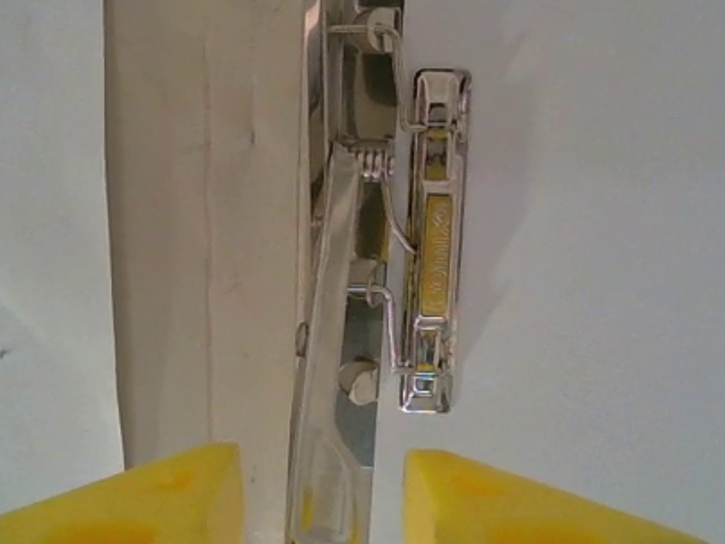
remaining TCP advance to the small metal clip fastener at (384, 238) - 6 cm
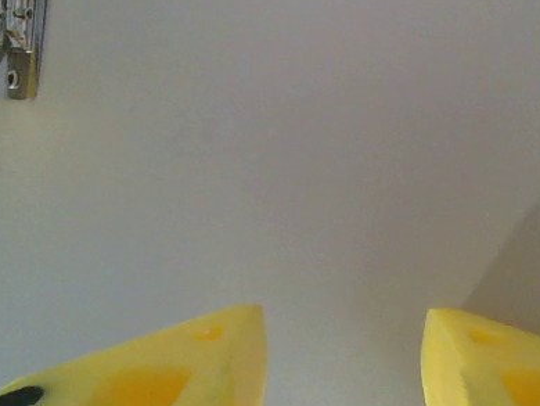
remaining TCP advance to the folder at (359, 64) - 3 cm
